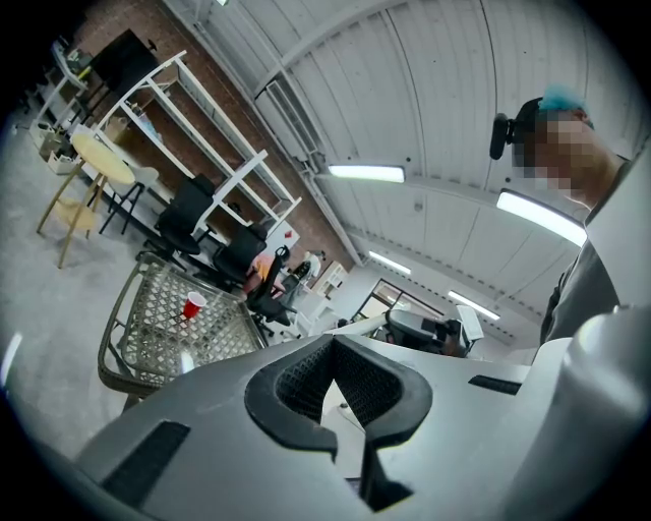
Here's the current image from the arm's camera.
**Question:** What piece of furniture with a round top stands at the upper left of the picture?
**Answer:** A yellow wooden stool or small table

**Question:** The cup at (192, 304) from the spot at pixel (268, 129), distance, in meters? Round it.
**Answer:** 3.2 meters

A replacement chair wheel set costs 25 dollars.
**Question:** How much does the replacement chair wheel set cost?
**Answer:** 25 dollars

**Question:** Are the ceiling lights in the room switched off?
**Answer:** No, the ceiling lights are on.

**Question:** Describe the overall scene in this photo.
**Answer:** A wide, tilted fisheye view shows a large indoor workspace with a white ceiling, bright strip lights and a brick wall. Black office chairs, white frames and a mesh surface holding a red cup can be seen beyond the gripper. A person with a blurred face and something worn on their head leans in from the right.

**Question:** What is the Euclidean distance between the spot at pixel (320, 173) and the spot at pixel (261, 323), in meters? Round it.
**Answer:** 3.0 meters

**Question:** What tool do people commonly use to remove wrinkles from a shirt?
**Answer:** A clothes iron

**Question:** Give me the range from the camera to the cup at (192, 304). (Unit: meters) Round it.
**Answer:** 0.4 meters

